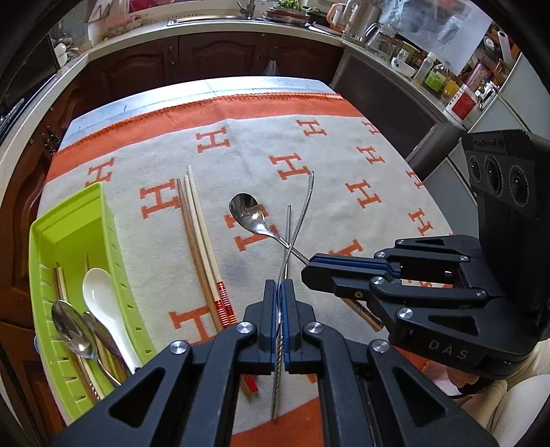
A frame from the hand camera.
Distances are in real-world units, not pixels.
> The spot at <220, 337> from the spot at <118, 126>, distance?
Roughly 37.8 centimeters
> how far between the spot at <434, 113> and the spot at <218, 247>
Roughly 77.1 centimeters
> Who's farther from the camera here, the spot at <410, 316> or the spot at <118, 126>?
The spot at <118, 126>
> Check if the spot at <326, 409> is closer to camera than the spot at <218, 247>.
Yes
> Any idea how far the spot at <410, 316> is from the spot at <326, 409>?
Roughly 5.4 centimeters
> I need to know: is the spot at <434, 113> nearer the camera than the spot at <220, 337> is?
No
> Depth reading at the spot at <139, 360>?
Roughly 11.5 centimeters
